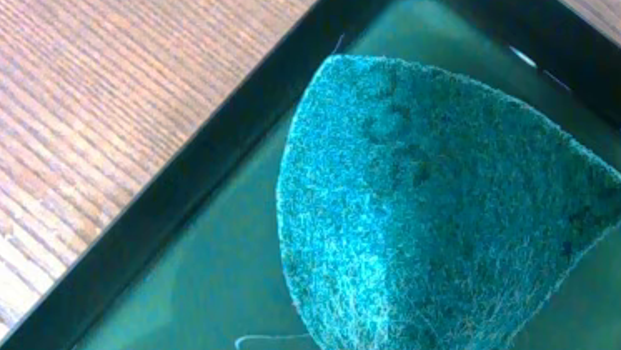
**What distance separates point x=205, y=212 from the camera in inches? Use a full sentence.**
Seen from the camera, point x=205, y=212 lies at a depth of 8.9 inches.

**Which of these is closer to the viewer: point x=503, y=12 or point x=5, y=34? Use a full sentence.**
Of point x=5, y=34 and point x=503, y=12, the one nearer the lens is point x=503, y=12.

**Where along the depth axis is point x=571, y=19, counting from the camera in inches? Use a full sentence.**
From where the picture was taken, point x=571, y=19 is about 7.8 inches away.

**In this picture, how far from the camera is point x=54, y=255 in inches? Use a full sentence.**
The estimated depth of point x=54, y=255 from the camera is 9.0 inches.

